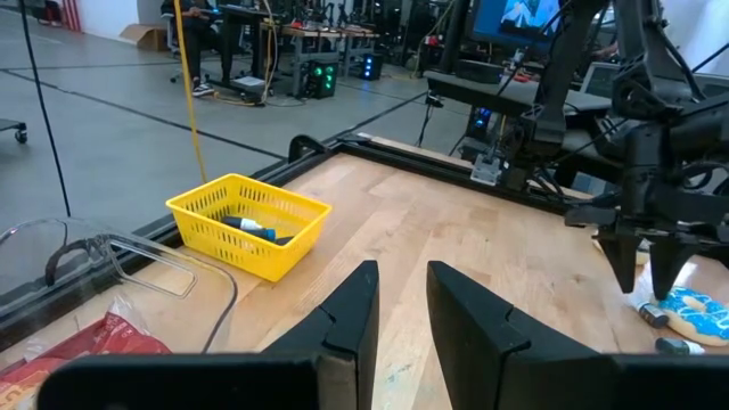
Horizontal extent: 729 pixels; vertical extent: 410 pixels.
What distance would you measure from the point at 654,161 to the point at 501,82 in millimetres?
820

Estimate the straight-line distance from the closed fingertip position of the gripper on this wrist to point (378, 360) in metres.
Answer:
0.252

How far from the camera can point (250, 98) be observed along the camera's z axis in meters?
4.128

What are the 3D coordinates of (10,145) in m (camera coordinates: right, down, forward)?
(-2.278, -0.409, 2.333)

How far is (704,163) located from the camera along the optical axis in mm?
401

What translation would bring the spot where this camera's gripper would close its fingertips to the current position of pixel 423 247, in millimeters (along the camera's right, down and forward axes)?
(66, 34, 400)

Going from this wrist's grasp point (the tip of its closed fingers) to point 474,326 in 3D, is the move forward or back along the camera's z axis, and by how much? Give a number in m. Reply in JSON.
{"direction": "back", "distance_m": 0.039}

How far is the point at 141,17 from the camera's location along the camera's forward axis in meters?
5.201

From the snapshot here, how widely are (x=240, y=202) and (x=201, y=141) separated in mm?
2738

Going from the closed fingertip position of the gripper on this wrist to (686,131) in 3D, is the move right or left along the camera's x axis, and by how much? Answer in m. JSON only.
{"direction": "right", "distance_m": 0.330}

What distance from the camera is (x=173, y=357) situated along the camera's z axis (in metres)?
0.037

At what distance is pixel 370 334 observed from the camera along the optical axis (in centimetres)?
7.7

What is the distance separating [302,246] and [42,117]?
346.8 cm

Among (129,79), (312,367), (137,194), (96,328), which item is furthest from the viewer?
(129,79)

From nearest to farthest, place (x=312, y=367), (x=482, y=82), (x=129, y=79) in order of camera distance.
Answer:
1. (x=312, y=367)
2. (x=482, y=82)
3. (x=129, y=79)

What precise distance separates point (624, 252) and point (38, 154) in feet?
9.952

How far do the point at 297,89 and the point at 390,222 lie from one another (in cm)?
445.1

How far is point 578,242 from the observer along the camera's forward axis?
60.5cm

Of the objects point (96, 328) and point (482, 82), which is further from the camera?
point (482, 82)

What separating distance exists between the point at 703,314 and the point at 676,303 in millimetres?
25

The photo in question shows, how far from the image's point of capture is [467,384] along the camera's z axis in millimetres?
75

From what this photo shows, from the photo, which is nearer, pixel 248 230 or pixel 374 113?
pixel 248 230

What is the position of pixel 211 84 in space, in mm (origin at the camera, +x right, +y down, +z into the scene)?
(-1799, -1431, 4223)

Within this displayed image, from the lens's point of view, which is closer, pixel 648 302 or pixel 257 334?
pixel 257 334

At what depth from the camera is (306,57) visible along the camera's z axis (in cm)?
461.7

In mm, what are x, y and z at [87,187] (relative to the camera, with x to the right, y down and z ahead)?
(-1569, -122, 2041)

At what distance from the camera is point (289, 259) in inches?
15.58
